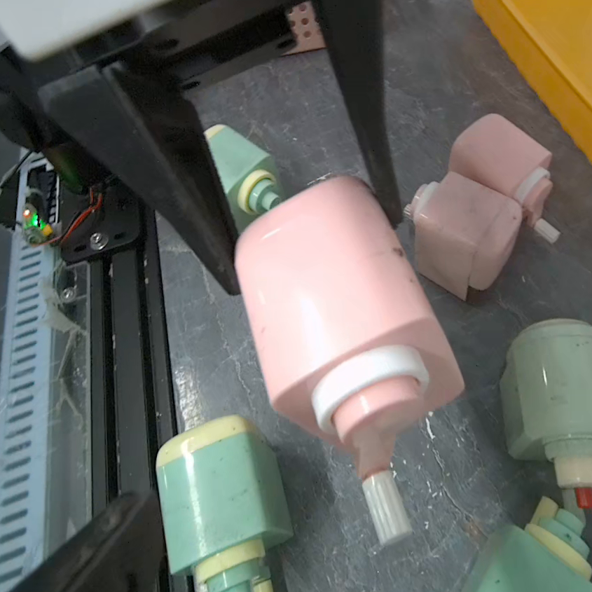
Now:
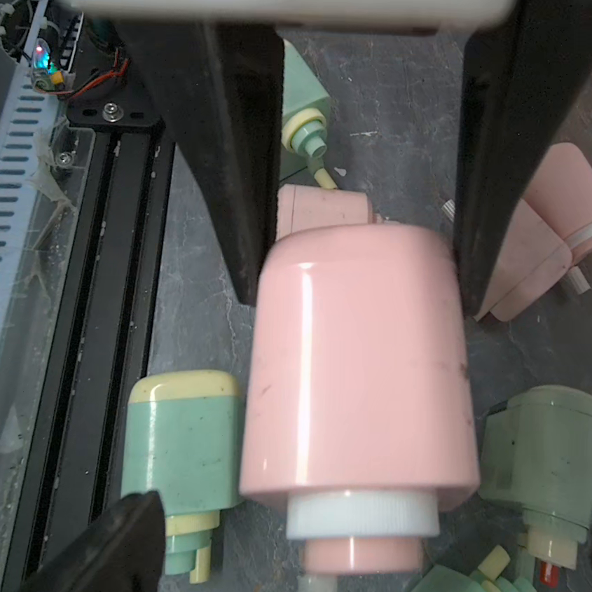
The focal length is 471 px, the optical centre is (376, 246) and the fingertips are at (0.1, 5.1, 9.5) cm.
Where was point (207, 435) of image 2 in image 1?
[229, 472]
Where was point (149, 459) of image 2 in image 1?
[184, 511]
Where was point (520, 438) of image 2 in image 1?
[519, 382]
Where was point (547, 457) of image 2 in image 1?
[544, 387]
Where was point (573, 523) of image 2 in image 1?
[588, 439]
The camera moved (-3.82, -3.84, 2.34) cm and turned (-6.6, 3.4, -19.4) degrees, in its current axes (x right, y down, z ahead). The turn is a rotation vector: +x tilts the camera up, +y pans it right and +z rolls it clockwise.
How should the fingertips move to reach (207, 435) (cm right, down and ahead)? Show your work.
In image 1: (229, 472)
Lens distortion: small
With the camera's turn undone = (229, 472) rotated by (6.6, -3.4, 19.4) degrees = (148, 350)
Disparity in y = 350 - 435 = -85 px
Pixels from centre = 350 - 246 = 104 px
Depth = (focal length * move down - pixels from centre * move ahead) / disparity = (471 * (-3.84) - 104 * 2.34) / (-85) = (-1808.64 - 243.36) / (-85) = -2052 / (-85) = 24.1 cm
Right of the camera ~ -8.7 cm
Down from the camera ~ 9.0 cm
Offset = (right, down, depth) - fingertips = (-8.7, 9.0, 24.1) - (0.1, 5.1, 9.5) = (-8.8, 3.9, 14.6) cm
Between the fingers? no
